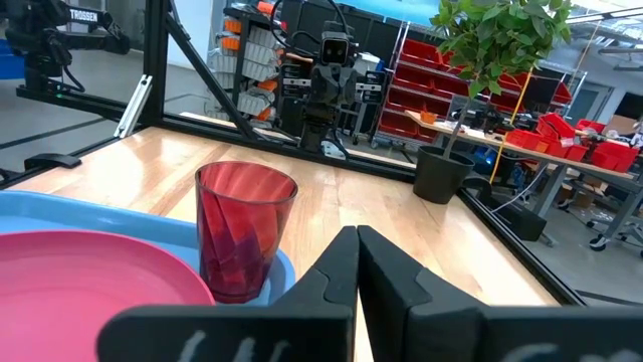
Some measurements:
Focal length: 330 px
What is the distance between the camera and the surface at (636, 156)?
[A] 2.50 metres [B] 4.83 metres
Answer: A
I'd like to know the distance between the surface at (616, 287) and the surface at (426, 95).
[A] 2.61 metres [B] 5.56 metres
Answer: A
Give the depth of the surface at (258, 256) relative to the camera.
[A] 0.28 metres [B] 0.15 metres
Answer: A
I'd like the distance from the camera to the surface at (378, 21).
[A] 4.01 metres [B] 1.86 metres [C] 18.68 metres [D] 8.65 metres
Answer: A
distance from the surface at (636, 156) to the surface at (409, 180)?
[A] 5.00 metres [B] 1.62 metres [C] 2.84 metres
Answer: C
How far away from the viewer does the surface at (409, 180) sit?
[A] 0.75 metres [B] 1.65 metres [C] 0.34 metres
Answer: A
So how far away from us is the surface at (616, 287) in this picture?
[A] 2.29 metres [B] 4.95 metres
Answer: A
which is deeper the surface at (254, 206) or the surface at (426, 95)
[A] the surface at (254, 206) [B] the surface at (426, 95)
Answer: B
